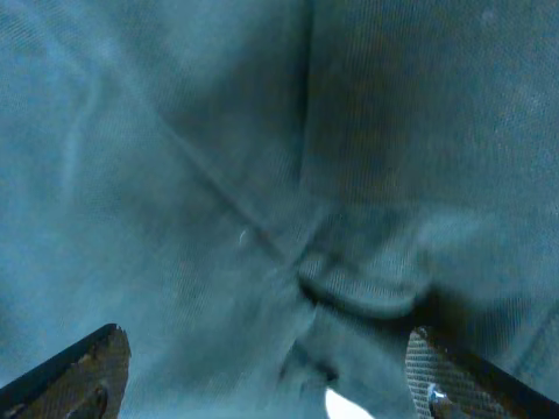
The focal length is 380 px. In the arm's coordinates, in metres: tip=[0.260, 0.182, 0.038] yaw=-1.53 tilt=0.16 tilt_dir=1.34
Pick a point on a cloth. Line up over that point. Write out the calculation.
Cloth: at (268, 179)
Where the gripper would land: (285, 259)
Error right in the picture ≈ -0.007 m
Error up in the picture ≈ 0.029 m
Picture right, in the arm's axes = (cos(yaw), sin(yaw)) = (cos(-1.53), sin(-1.53)) = (0.041, -0.999)
Picture up, in the arm's axes = (-sin(yaw), cos(yaw)) = (0.999, 0.041)
Move = error right * picture right + error up * picture up = -0.007 * (0.041, -0.999) + 0.029 * (0.999, 0.041) = (0.029, 0.008) m
New position = tip + move = (0.260, 0.182) + (0.029, 0.008) = (0.289, 0.190) m
Distance to move = sqrt(0.029^2 + 0.008^2) = 0.030 m
Lined up to begin with (within 0.02 m)? 0.030 >= 0.02, so no
